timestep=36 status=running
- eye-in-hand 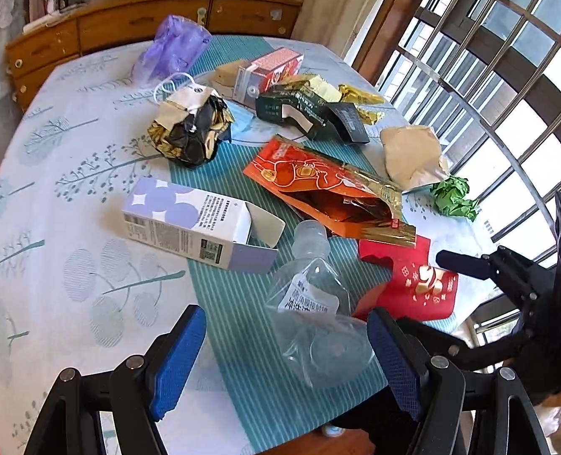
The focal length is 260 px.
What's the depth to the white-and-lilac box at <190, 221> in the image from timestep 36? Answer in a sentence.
The white-and-lilac box at <190, 221> in the image from timestep 36 has a depth from the camera of 16.5 centimetres.
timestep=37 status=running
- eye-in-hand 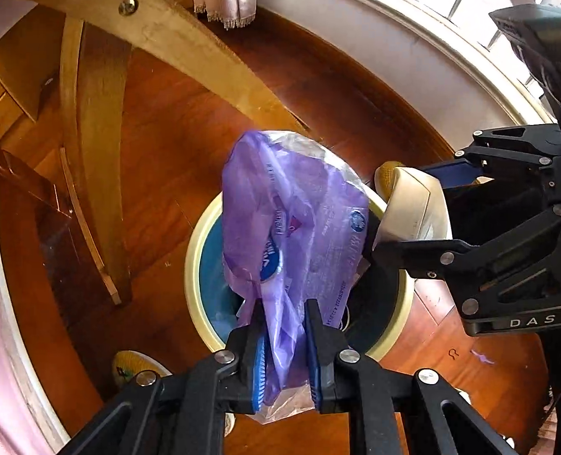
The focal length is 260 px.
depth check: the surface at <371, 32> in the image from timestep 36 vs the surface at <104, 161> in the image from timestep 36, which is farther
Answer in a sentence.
Of the two, the surface at <371, 32> in the image from timestep 36 and the surface at <104, 161> in the image from timestep 36, the farther is the surface at <371, 32> in the image from timestep 36.
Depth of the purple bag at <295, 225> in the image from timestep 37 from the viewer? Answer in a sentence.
The distance from the camera to the purple bag at <295, 225> in the image from timestep 37 is 10.7 centimetres.
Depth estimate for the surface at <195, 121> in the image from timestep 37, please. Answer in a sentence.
Seen from the camera, the surface at <195, 121> in the image from timestep 37 lies at a depth of 61.4 centimetres.
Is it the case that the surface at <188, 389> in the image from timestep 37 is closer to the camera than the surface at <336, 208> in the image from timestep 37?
Yes
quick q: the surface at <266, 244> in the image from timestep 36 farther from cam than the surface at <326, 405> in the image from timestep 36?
Yes
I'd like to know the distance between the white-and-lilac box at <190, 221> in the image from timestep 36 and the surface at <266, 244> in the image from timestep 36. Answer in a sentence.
The actual distance between the white-and-lilac box at <190, 221> in the image from timestep 36 and the surface at <266, 244> in the image from timestep 36 is close to 6.7 centimetres.
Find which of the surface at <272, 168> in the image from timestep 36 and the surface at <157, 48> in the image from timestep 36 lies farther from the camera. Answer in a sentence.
Given the surface at <272, 168> in the image from timestep 36 and the surface at <157, 48> in the image from timestep 36, the farther one from the lens is the surface at <157, 48> in the image from timestep 36.
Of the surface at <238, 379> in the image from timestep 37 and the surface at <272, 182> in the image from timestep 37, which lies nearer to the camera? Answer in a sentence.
Of the two, the surface at <238, 379> in the image from timestep 37 and the surface at <272, 182> in the image from timestep 37, the one nearest the camera is the surface at <238, 379> in the image from timestep 37.
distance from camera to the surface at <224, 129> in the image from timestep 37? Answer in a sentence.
The distance between the camera and the surface at <224, 129> in the image from timestep 37 comes out to 60.8 centimetres.
